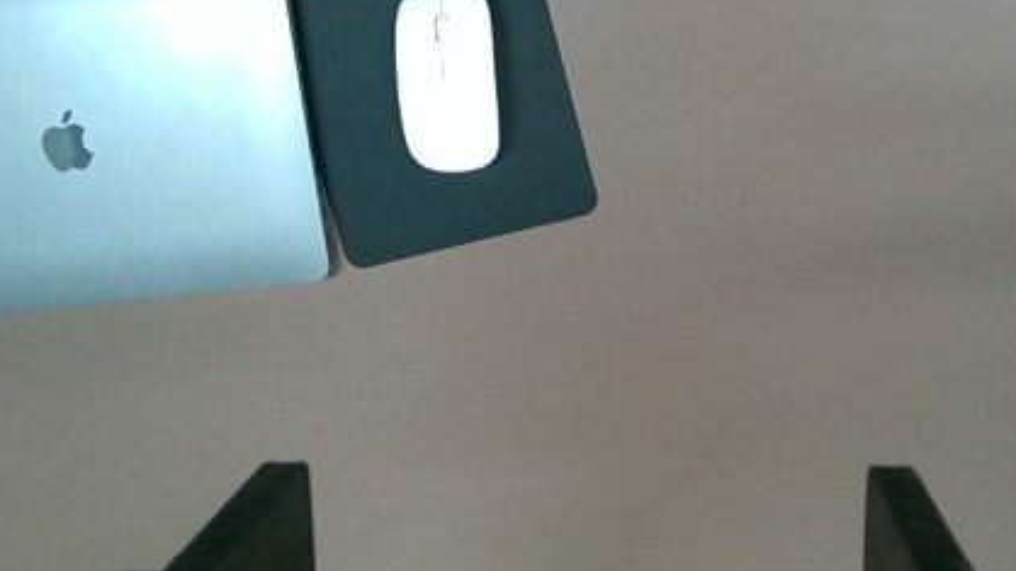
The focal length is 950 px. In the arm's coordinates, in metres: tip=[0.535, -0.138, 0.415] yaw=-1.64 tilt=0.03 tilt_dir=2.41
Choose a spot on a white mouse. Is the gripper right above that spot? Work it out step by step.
White mouse: at (448, 86)
Going straight down, the gripper lands at: (642, 185)
Offset right in the image ≈ -0.112 m
Offset up in the image ≈ 0.064 m
Image right, in the arm's axes = (cos(yaw), sin(yaw)) = (cos(-1.64), sin(-1.64)) = (-0.069, -0.998)
Image up, in the arm's axes = (-sin(yaw), cos(yaw)) = (0.998, -0.069)
Move = offset right · image right + offset up · image up = -0.112 · (-0.069, -0.998) + 0.064 · (0.998, -0.069) = (0.072, 0.107) m
Target = tip + move = (0.535, -0.138) + (0.072, 0.107) = (0.607, -0.031) m
Distance to move = √(0.072² + 0.107²) = 0.129 m
Lined up (within 0.02 m)? 0.129 ≥ 0.02, so no
